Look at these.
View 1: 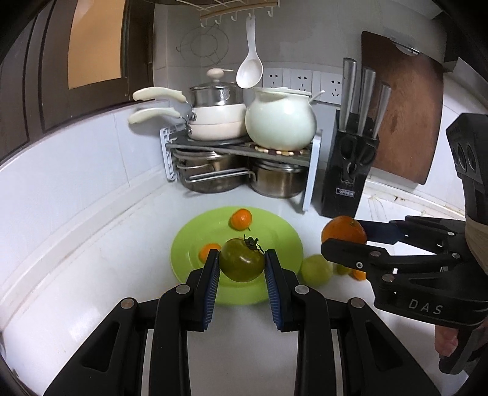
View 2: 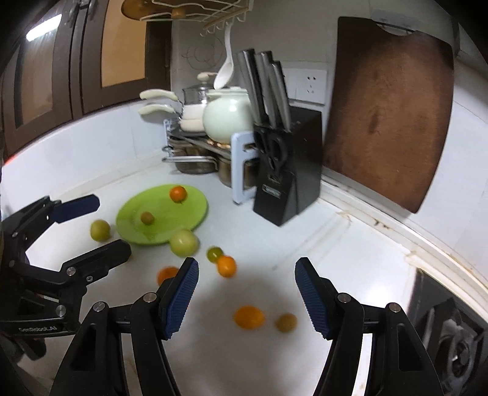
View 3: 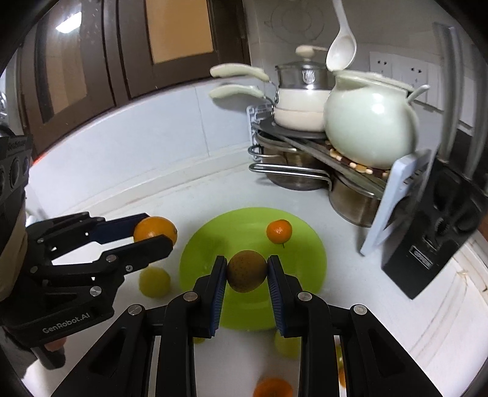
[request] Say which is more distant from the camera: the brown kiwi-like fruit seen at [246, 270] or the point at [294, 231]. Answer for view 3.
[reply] point at [294, 231]
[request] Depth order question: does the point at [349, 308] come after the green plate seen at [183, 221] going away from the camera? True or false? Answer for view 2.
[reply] false
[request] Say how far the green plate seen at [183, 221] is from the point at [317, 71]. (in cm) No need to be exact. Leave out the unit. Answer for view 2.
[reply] 47
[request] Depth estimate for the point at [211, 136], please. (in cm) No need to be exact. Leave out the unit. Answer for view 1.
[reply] 41
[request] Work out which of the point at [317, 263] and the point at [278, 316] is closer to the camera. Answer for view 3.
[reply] point at [278, 316]
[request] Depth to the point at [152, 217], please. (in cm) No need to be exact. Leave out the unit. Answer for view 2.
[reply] 36
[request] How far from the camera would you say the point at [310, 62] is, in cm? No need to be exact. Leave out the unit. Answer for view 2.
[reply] 33
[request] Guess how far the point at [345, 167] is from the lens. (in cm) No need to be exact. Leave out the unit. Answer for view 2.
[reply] 38
